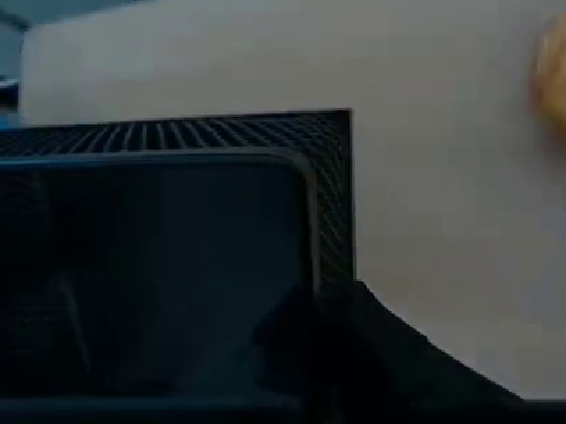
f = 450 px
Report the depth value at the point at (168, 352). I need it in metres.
0.172 metres.

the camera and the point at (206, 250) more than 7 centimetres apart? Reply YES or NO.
YES.

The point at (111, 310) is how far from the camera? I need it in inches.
6.8 inches.

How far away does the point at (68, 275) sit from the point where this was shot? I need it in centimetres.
16.9 centimetres.

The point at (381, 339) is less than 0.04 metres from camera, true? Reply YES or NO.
NO.

